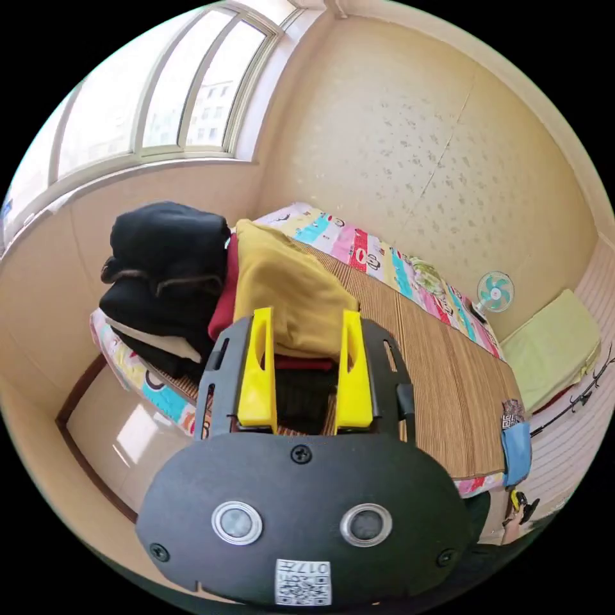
### If I'm looking through this camera, how far away is the surface at [434, 288]? Measure in m. Digits only.
1.32

### Do you think the surface at [336, 195] or the surface at [441, 300] is closer to the camera?
surface at [441, 300]

### I need the actual distance from the surface at [451, 271] to the surface at [336, 195], not the on-screen one. Measure in m. Digits only.
1.44

### How far away does the surface at [316, 202] sit from the point where this was shot? Measure in m. Digits only.
1.65

